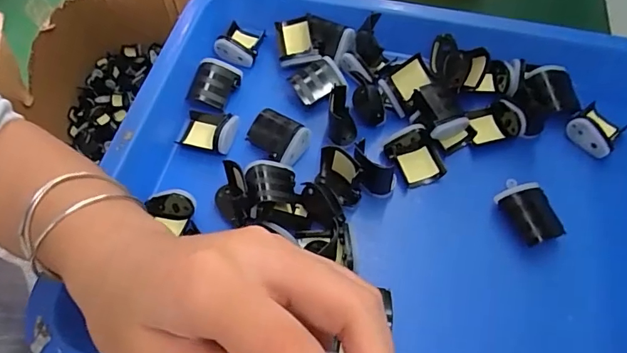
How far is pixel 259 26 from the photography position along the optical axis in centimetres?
41.8

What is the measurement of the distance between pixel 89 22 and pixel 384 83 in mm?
901

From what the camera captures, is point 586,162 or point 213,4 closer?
point 586,162

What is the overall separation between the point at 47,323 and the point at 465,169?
0.978ft

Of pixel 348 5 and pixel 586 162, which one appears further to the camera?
pixel 348 5

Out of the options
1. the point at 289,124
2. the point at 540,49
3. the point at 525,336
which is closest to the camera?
the point at 525,336

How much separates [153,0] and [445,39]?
2.703 feet

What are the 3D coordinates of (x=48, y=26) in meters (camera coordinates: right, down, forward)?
(-0.531, -0.300, 0.920)

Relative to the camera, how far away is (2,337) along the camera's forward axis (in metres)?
0.267

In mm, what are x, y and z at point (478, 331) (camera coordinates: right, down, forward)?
(110, 104, 304)

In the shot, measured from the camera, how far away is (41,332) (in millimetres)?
256

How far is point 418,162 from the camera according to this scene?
351 millimetres

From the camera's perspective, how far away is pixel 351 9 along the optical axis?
1.297 ft

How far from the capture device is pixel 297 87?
37.4cm

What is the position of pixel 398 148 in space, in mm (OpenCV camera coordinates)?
(66, -22, 356)

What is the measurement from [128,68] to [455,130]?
3.122ft

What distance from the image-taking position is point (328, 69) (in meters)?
0.382

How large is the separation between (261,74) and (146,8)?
0.749m

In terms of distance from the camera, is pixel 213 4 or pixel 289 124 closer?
pixel 289 124

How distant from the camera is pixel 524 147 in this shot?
1.178ft

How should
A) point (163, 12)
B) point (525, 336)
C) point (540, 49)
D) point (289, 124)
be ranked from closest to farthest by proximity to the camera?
point (525, 336)
point (289, 124)
point (540, 49)
point (163, 12)

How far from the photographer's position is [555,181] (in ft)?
1.134

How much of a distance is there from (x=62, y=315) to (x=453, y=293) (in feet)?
0.811
